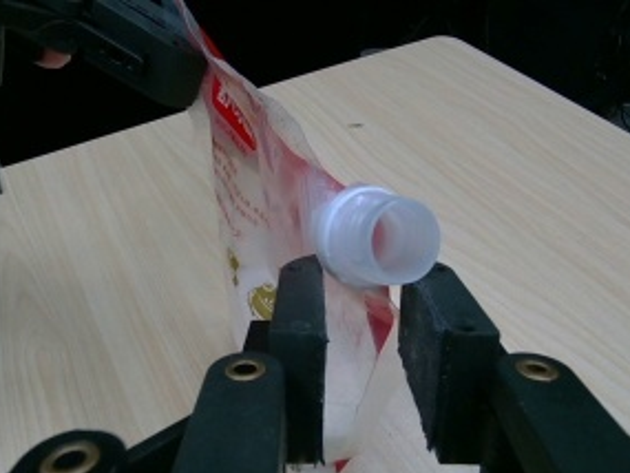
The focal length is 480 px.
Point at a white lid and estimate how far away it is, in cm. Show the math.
Location: (376, 233)
Endpoints: (315, 236), (438, 236)
Span in the image = 438 - 315 = 123 px
Real span: about 2.1 cm
Distance from the camera = focal length * real span / span in the image = 480 * 2.1 / 123 = 8.2 cm
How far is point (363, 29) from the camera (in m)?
1.323
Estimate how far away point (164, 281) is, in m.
0.330
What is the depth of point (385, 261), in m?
0.078
